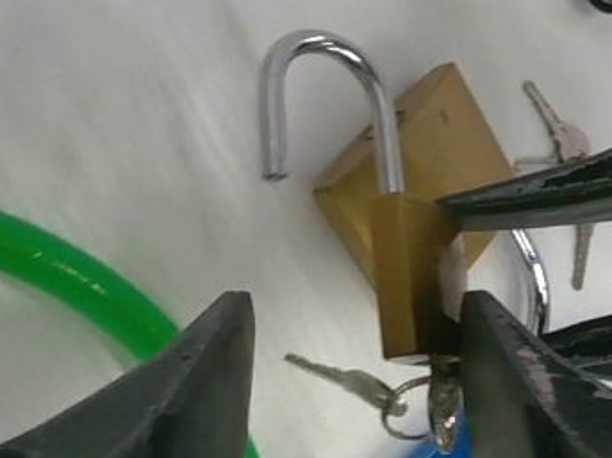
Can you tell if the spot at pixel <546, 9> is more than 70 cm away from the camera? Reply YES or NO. NO.
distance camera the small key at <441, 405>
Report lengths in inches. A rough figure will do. Around 6 in.
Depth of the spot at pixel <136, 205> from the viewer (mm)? That's 190 mm.
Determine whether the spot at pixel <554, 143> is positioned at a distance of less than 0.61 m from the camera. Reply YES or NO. YES.
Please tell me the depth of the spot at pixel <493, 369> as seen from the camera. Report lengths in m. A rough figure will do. I'd estimate 0.11 m.
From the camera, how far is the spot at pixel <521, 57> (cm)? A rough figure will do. The depth is 28 cm.
